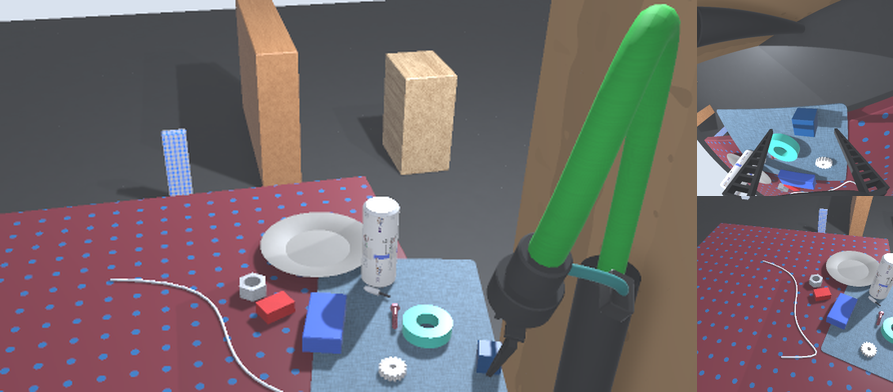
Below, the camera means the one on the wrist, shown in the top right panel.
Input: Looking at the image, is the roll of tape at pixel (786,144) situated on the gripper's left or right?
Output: Left.
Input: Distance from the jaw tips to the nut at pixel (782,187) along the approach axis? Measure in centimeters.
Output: 10.9 cm.
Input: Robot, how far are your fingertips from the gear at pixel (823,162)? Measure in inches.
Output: 4.8 in.
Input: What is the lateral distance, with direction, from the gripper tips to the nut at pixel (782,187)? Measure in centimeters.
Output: Left: 5.4 cm.
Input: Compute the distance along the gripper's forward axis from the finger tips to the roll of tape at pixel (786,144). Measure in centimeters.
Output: 4.1 cm.
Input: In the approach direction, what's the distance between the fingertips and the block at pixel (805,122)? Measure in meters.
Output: 0.005 m.
